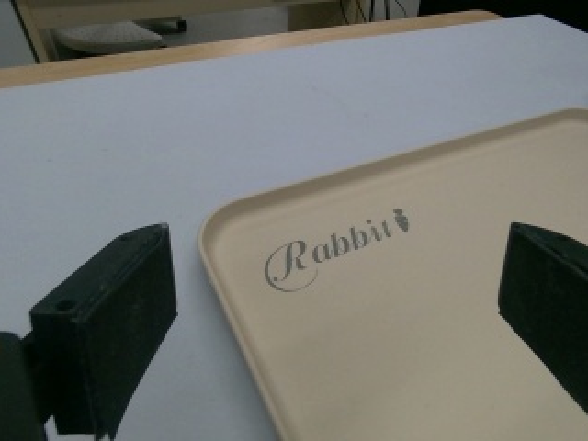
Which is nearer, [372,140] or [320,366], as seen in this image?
[320,366]

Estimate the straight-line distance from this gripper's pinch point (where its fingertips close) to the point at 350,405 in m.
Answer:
0.10

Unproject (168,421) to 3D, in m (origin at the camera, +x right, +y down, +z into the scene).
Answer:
(-0.052, 0.083, 0.164)

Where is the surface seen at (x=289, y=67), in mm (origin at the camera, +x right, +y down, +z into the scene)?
(-5, -161, 417)

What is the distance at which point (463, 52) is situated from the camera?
0.47 m

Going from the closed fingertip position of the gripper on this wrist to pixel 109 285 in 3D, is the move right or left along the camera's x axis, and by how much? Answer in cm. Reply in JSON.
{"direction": "left", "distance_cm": 4.3}

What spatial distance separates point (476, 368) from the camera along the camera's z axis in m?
0.19

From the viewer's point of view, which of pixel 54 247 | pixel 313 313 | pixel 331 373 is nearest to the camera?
pixel 331 373

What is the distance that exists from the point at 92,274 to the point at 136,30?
6.206 ft

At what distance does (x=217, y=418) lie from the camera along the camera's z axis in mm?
166

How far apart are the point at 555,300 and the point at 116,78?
15.90 inches

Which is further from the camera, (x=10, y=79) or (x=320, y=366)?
(x=10, y=79)

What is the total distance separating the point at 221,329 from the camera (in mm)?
196

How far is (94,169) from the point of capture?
11.01 inches

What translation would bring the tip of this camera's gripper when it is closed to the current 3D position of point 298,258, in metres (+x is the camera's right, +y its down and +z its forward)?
(-0.008, 0.014, 0.116)

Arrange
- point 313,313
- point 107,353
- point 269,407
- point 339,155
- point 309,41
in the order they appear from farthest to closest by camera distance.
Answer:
point 309,41 > point 339,155 > point 313,313 > point 269,407 > point 107,353

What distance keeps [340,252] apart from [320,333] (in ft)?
0.18

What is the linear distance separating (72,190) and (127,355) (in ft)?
0.74

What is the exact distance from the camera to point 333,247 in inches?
9.34

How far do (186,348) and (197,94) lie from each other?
0.825ft

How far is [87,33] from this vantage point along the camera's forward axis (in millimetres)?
1604

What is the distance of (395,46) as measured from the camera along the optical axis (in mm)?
475

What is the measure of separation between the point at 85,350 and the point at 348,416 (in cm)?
13.5

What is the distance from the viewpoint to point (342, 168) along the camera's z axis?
0.28m

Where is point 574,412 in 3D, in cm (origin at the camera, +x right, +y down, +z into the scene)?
(12.4, 8.5, 17.4)

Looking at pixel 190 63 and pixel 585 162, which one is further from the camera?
pixel 190 63

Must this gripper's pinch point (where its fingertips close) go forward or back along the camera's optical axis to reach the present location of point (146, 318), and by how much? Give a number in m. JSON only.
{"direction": "back", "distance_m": 0.030}
